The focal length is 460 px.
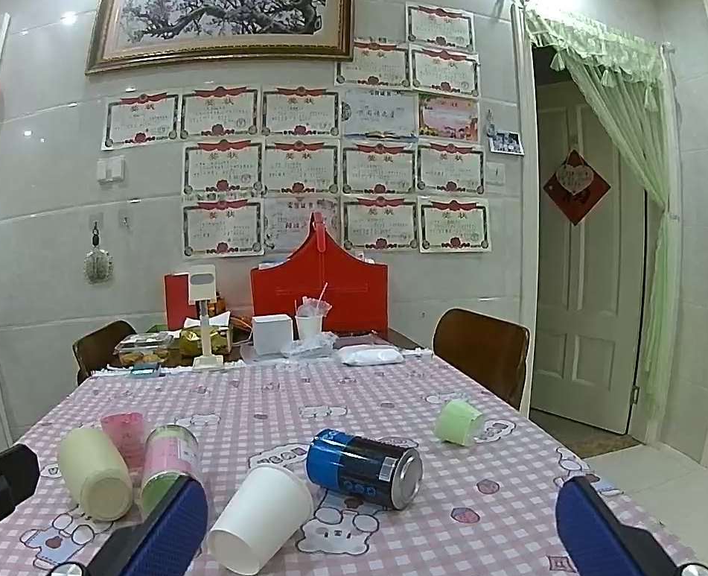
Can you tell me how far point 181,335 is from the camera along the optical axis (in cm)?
112.2

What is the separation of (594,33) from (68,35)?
7.203ft

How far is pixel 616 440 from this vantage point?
6.809ft

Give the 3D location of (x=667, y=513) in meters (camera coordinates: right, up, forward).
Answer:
(1.244, -0.848, 1.344)

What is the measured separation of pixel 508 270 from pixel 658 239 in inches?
36.90

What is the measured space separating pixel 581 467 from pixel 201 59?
1606mm

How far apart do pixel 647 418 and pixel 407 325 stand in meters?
1.501

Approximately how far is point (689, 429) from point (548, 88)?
6.749 feet

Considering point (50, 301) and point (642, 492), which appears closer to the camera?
point (50, 301)

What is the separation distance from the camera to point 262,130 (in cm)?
149.7

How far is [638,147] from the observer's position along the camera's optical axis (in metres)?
1.763

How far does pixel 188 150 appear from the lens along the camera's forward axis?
4.763 feet

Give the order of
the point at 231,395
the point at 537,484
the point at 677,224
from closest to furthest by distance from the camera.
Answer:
the point at 537,484 → the point at 231,395 → the point at 677,224

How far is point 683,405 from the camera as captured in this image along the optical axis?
6.055 feet

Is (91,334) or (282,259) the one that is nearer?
(91,334)

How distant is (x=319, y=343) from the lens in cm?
109.1

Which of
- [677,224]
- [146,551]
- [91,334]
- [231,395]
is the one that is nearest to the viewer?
[146,551]

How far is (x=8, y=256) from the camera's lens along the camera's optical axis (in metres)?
1.341

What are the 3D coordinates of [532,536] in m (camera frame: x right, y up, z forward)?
(0.168, -0.230, 0.362)

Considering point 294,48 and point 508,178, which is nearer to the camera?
point 294,48

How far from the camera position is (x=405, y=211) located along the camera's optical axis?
1.617m

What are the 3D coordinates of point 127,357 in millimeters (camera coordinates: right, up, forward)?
(-574, -158, 1055)

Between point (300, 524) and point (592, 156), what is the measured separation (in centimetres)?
247.7
